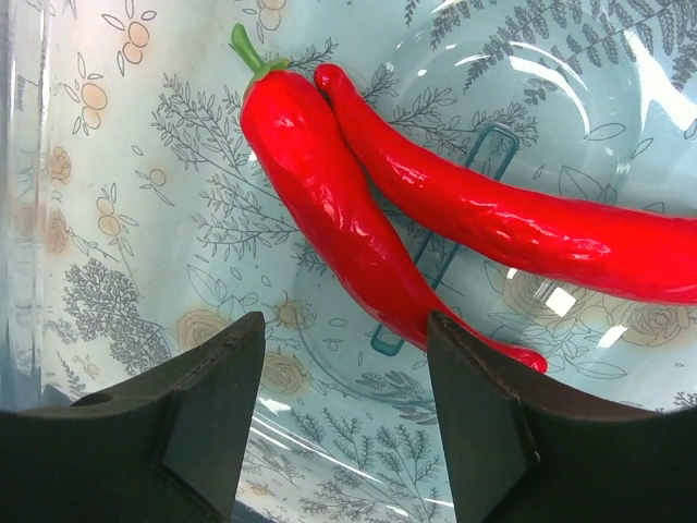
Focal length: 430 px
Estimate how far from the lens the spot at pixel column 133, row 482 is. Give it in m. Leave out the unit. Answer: 0.062
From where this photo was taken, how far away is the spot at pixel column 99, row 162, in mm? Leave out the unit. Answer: 200
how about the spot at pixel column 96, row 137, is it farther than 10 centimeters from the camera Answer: Yes
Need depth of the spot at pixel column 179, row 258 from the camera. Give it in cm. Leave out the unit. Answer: 21.1
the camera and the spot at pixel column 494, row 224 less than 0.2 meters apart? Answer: Yes
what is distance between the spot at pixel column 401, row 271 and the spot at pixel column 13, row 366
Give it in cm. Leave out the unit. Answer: 27.8
